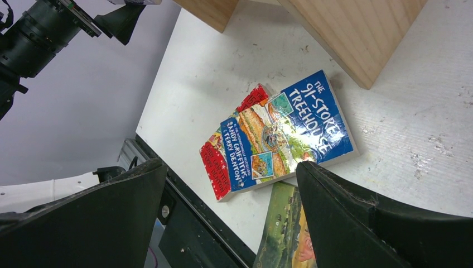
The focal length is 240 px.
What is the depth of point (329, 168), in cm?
34.6
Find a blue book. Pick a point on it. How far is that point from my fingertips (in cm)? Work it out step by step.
Where the fingertips would meet: pixel (229, 163), depth ≈ 14.9 cm
Blue book: pixel (291, 130), depth ≈ 35.6 cm
Ahead = object depth − fingertip depth = 35.6 − 14.9 = 20.7 cm
Right of the fingertips ≈ 8.6 cm
Down from the fingertips ≈ -2.2 cm
Total distance = √(ahead² + right² + down²) = √(20.7² + 8.6² + (-2.2)²) = 22.5 cm
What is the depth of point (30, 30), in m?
0.325
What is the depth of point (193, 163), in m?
0.569
